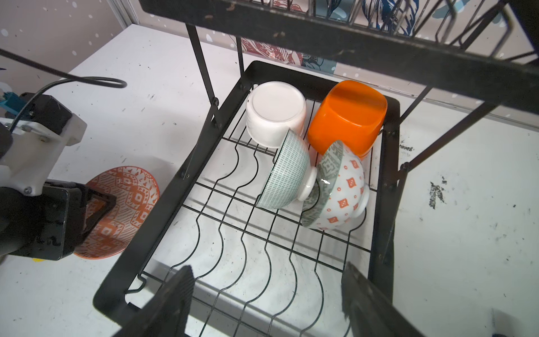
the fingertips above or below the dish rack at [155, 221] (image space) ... Below
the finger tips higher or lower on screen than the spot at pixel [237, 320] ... Higher
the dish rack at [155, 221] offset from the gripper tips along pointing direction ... 0.126 meters
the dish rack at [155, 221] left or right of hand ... Left
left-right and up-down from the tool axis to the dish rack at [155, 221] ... Left: 0.142 meters / down: 0.081 meters
